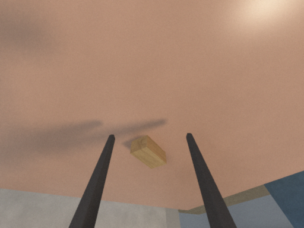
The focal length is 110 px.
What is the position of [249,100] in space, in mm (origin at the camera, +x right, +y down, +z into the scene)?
(109, -15, 126)

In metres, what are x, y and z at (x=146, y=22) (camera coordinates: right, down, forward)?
(-0.004, -0.067, 0.082)

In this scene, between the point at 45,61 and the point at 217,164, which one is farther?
the point at 217,164

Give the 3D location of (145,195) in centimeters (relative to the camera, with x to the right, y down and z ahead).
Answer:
(-2.0, 23.8, 33.0)

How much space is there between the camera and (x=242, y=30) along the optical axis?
86 mm

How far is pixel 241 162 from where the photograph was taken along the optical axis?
0.702ft

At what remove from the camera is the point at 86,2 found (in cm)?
7.5

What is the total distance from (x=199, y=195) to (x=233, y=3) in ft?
1.375

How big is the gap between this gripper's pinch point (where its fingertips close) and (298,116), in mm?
189

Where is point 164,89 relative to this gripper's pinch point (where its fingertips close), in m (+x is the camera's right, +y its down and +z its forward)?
(0.015, -0.049, -0.004)

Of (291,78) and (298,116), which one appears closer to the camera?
(291,78)

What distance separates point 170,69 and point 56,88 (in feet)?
0.380

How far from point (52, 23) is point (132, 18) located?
2.29 inches

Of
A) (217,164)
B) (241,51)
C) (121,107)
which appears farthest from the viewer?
(217,164)

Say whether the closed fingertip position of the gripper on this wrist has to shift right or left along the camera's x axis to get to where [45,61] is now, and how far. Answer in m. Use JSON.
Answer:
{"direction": "left", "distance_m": 0.091}

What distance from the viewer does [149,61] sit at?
0.324 feet

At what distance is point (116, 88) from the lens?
0.115 meters

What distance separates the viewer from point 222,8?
0.255 feet

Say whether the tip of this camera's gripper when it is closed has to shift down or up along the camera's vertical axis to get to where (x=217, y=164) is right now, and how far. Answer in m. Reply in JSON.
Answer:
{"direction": "down", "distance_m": 0.074}

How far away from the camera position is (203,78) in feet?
0.358

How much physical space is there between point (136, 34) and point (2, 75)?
5.21 inches

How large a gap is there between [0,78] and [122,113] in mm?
118

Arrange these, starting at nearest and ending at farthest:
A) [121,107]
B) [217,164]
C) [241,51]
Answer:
1. [241,51]
2. [121,107]
3. [217,164]

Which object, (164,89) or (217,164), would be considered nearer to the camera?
(164,89)

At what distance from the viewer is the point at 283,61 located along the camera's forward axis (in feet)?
0.328

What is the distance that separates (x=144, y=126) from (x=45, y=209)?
1.860 ft

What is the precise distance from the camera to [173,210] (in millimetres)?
1514
